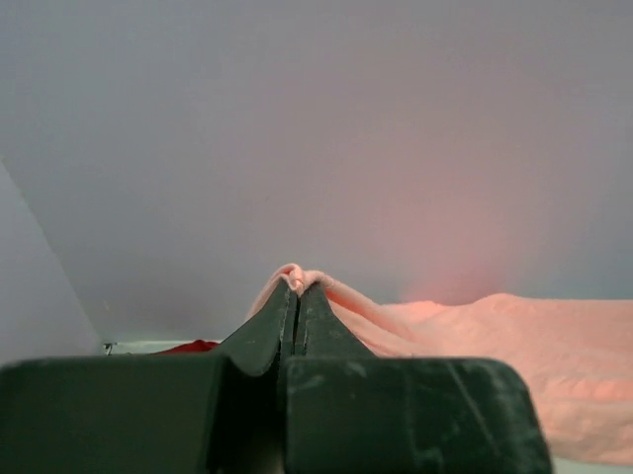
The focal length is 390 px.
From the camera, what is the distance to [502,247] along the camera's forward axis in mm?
685

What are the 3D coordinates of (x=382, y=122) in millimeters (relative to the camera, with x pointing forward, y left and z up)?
(515, -84, 160)

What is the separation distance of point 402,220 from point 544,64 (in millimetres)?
280

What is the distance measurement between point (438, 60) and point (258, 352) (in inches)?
19.06

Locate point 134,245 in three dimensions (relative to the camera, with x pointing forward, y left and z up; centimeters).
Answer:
(62.4, 30.0, -0.4)

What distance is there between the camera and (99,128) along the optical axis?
19.52 inches

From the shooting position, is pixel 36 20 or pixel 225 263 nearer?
pixel 36 20

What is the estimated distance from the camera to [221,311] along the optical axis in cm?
74.5

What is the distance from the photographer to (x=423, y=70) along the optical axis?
0.473 meters

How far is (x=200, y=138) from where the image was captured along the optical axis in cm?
51.3

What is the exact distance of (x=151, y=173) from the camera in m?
0.541

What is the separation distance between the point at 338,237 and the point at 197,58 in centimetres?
33.2

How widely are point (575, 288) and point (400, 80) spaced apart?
1.942 feet

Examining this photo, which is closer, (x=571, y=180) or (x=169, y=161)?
(x=169, y=161)

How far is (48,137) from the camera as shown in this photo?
1.634 feet

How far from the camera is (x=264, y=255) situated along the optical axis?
656mm

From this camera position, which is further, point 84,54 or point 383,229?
point 383,229

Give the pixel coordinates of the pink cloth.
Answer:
(475, 341)
